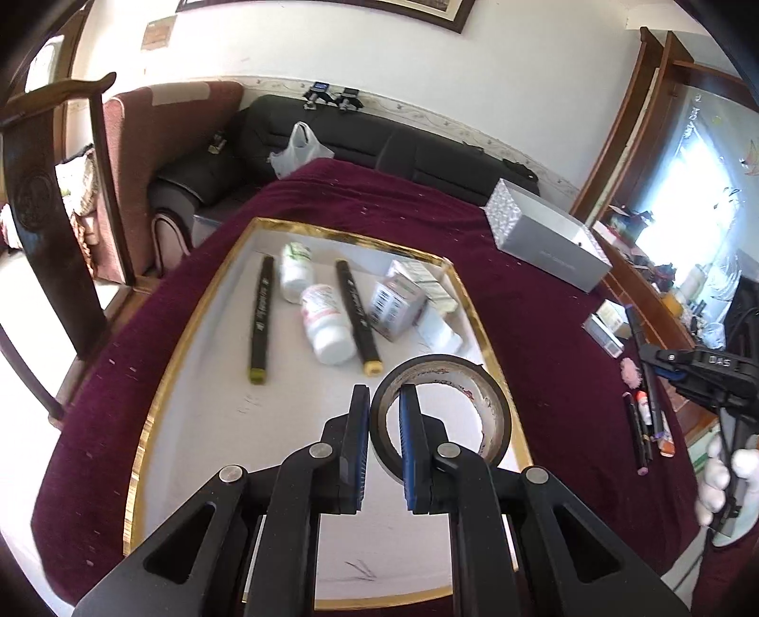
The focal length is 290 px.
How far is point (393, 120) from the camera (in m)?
1.341
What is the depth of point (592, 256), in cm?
49.7
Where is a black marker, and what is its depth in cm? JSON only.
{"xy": [259, 328], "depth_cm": 20.6}
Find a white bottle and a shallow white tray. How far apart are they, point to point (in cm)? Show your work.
White bottle: pixel (328, 331), depth ≈ 21.0 cm
Shallow white tray: pixel (383, 556), depth ≈ 12.9 cm
Difference across the image ≈ 13.5 cm
Depth difference = 21.0 − 12.9 = 8.1 cm
Straight-line distance = √(difference across the image² + depth difference²) = √(13.5² + 8.1²) = 15.7 cm
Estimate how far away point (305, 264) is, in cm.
25.3
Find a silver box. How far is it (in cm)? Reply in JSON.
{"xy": [528, 228], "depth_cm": 48.8}
